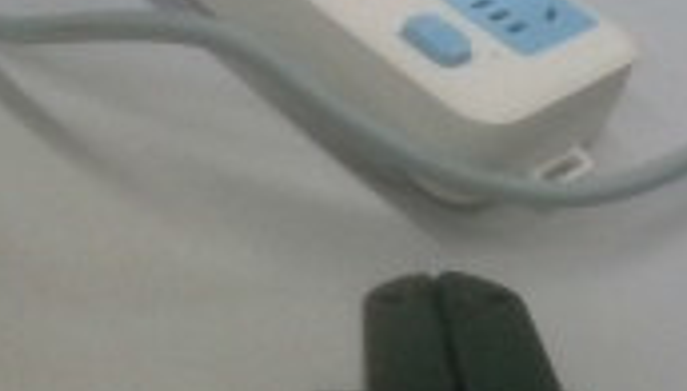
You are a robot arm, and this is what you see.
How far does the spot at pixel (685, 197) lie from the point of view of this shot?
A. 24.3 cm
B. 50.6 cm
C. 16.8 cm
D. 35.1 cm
A
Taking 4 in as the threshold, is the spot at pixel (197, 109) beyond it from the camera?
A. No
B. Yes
B
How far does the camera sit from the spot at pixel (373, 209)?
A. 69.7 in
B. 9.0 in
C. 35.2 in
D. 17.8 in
B
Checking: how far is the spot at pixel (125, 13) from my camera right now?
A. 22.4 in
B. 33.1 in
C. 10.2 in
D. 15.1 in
C
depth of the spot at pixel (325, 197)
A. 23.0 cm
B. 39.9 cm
A
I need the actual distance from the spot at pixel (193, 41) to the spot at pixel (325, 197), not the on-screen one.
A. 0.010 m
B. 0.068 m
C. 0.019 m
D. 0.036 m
B
